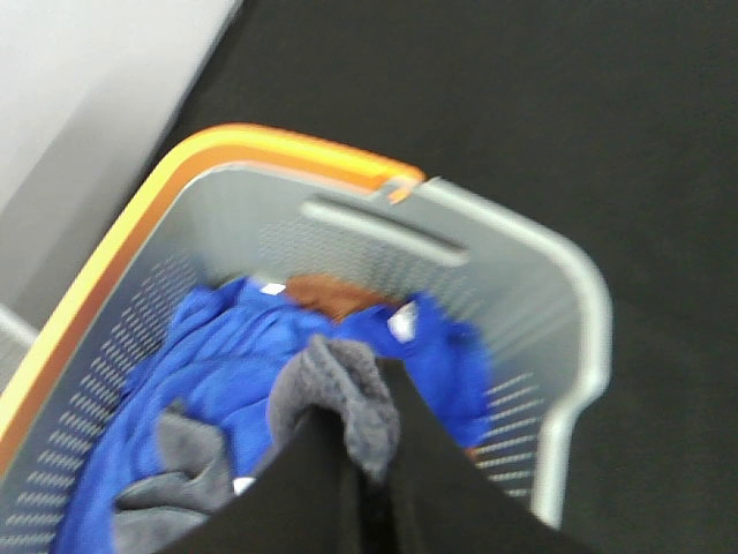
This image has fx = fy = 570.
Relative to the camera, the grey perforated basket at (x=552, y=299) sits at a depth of 0.342 m.
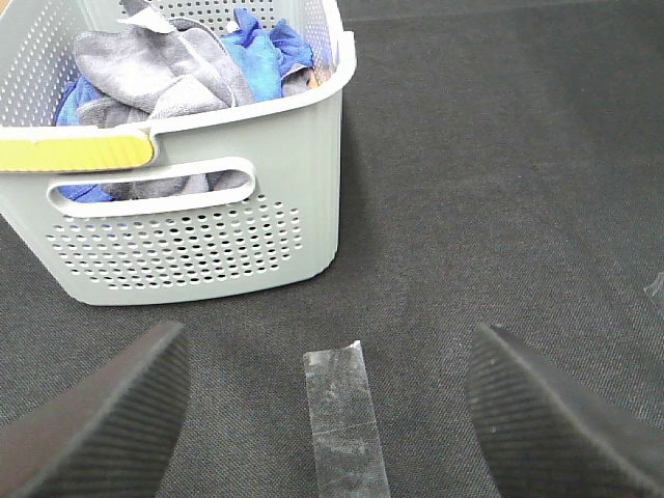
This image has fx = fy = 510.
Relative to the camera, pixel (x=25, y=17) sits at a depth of 0.441 m.
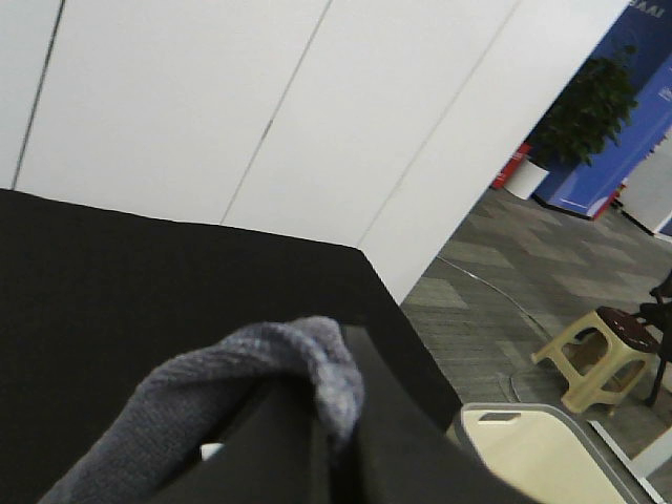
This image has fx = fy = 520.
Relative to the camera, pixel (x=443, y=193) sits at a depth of 1.471 m.
